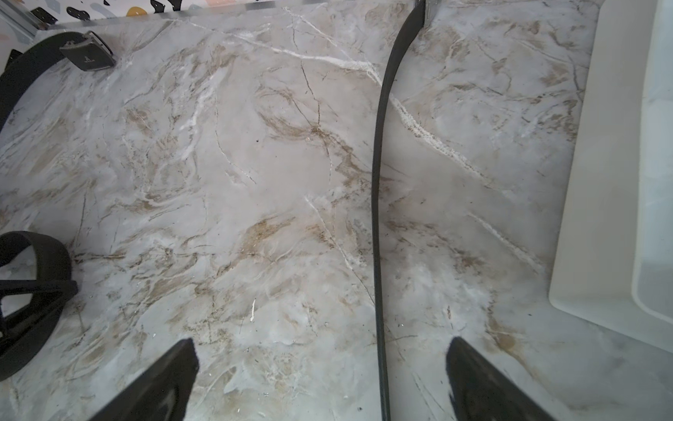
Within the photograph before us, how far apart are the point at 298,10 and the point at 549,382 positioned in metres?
0.477

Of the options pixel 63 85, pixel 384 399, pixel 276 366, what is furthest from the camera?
pixel 63 85

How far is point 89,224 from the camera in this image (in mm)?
319

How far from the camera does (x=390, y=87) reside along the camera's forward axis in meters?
0.300

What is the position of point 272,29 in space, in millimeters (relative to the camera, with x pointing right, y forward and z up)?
(-95, 371, 248)

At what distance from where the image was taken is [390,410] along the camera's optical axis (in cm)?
20.9

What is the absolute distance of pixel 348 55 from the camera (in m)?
0.330

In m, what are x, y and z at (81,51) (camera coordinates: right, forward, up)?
(-0.411, 0.388, 0.239)

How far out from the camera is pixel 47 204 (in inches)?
13.50

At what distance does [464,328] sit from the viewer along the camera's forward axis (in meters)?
0.218

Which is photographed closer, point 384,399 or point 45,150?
point 384,399

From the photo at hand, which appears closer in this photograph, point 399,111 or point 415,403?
point 415,403

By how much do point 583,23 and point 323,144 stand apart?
0.977 feet

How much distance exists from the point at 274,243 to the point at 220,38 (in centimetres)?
32.5

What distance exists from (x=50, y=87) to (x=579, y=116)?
77.1 centimetres

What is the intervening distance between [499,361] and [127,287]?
37.1cm

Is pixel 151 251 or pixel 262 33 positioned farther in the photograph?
pixel 262 33

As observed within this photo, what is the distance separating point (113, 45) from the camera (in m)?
0.433

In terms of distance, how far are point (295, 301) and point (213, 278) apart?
9.5 cm

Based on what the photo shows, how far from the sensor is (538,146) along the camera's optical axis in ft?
0.834

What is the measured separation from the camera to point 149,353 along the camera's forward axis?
0.255m

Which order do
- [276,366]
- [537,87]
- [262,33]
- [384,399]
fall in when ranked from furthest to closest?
[262,33] > [537,87] > [276,366] > [384,399]

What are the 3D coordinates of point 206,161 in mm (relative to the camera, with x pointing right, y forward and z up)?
(-165, 318, 59)
